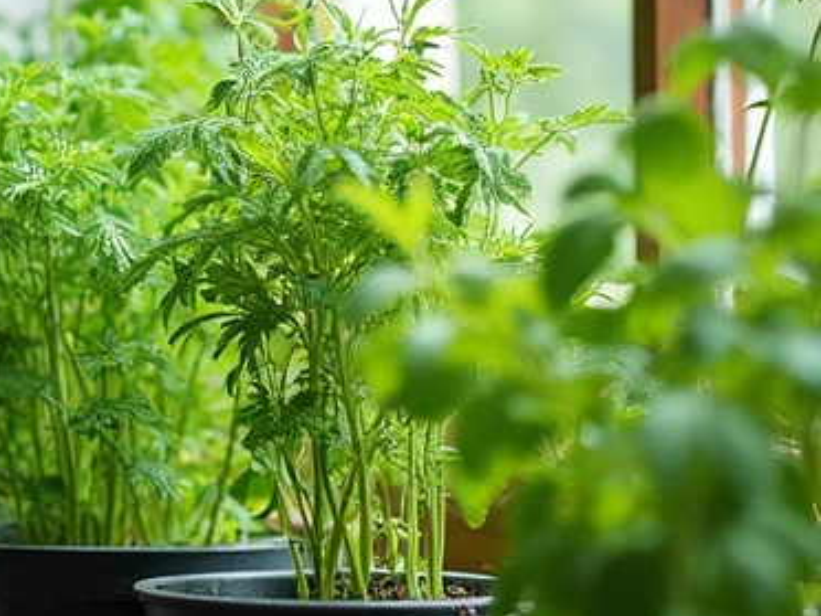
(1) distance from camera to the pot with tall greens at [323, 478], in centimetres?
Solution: about 114.4 cm
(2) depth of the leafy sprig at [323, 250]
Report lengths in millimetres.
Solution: about 1117 mm
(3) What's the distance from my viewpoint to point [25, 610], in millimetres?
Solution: about 1189 mm
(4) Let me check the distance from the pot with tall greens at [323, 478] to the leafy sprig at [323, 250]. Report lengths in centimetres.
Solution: about 7.1 cm
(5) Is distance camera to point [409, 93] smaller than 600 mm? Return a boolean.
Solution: false
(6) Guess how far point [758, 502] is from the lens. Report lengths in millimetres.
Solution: about 909 mm
